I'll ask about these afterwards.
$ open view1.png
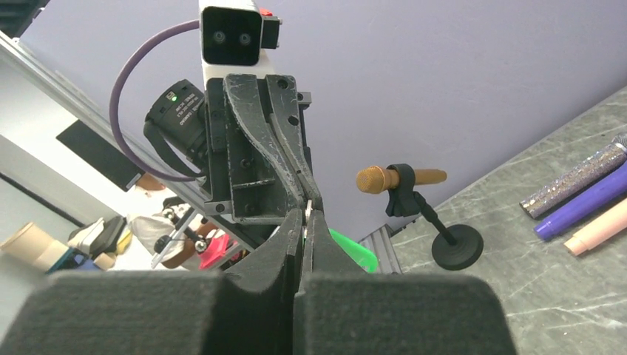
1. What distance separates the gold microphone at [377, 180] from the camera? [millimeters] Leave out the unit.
542
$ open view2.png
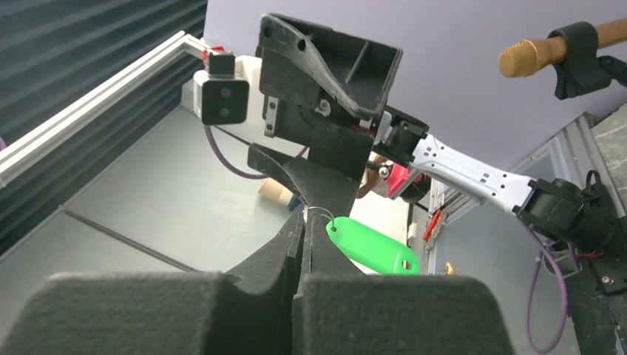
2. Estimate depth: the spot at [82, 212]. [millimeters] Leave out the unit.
2596
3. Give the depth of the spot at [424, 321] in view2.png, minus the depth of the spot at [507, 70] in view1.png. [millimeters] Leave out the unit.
-671
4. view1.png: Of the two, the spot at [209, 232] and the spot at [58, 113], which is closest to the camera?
spot at [209, 232]
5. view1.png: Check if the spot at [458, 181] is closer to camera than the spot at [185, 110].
No.
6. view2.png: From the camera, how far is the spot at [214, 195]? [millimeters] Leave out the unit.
3045
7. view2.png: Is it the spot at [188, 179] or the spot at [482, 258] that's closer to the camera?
spot at [482, 258]
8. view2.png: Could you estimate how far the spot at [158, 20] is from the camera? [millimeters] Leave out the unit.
2892
